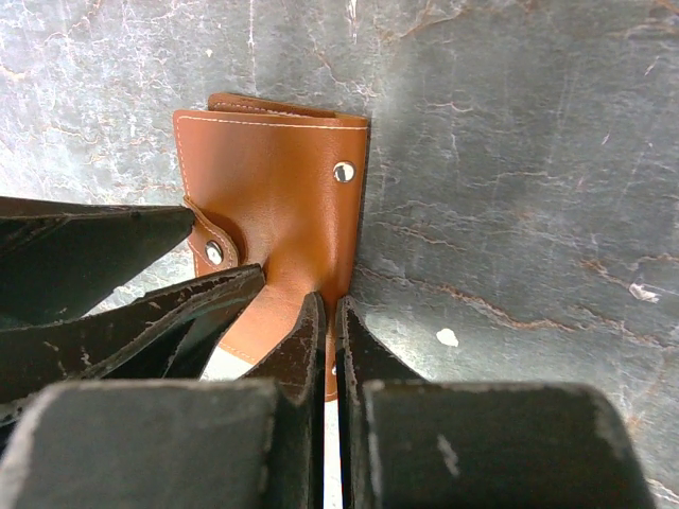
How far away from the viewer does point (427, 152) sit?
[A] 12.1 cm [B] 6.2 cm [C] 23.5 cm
[A] 12.1 cm
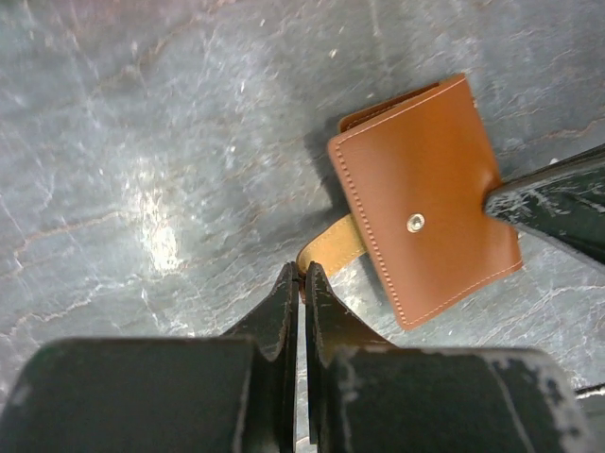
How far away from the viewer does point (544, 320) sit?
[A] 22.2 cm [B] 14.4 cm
[A] 22.2 cm
